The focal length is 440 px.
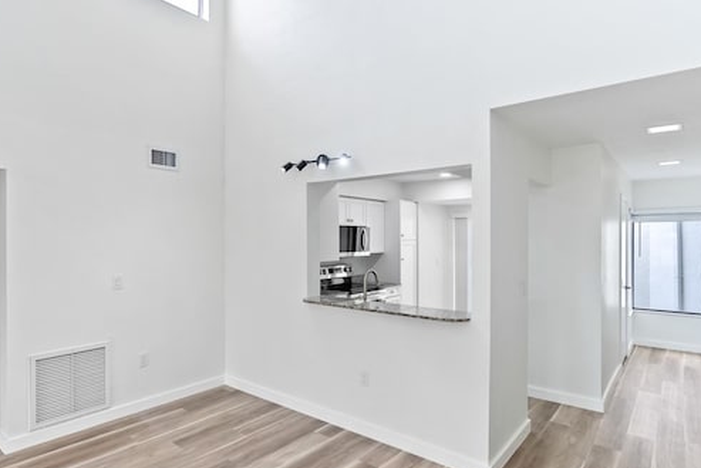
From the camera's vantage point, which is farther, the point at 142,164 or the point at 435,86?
the point at 142,164

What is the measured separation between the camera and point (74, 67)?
3.73 metres

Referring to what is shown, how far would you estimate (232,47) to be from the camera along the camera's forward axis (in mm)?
4813

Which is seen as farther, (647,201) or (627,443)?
(647,201)

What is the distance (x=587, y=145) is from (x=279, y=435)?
3.74 metres

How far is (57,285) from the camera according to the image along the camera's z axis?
357 centimetres

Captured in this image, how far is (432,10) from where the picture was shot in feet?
10.5

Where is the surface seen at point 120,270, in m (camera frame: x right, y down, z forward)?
(-2.07, 0.34, 3.97)

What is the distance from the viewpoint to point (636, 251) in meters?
6.76

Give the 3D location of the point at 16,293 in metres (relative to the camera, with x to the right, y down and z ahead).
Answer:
(-2.54, 0.46, 3.35)

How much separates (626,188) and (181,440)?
5.93 metres

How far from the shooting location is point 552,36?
106 inches

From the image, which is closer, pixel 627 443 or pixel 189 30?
pixel 627 443

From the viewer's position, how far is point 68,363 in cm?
361

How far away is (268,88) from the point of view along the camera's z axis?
4.41 metres

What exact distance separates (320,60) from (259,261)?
197 centimetres

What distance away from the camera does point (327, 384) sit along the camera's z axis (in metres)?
3.84

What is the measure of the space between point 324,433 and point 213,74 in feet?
12.3

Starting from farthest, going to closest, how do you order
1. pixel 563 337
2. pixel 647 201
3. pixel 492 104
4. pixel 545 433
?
pixel 647 201, pixel 563 337, pixel 545 433, pixel 492 104

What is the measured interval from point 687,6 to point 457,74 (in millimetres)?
1261

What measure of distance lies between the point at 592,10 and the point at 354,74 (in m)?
1.74

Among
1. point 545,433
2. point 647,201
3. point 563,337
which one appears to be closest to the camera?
point 545,433

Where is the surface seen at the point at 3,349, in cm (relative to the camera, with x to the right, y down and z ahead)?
(-264, 88, 333)
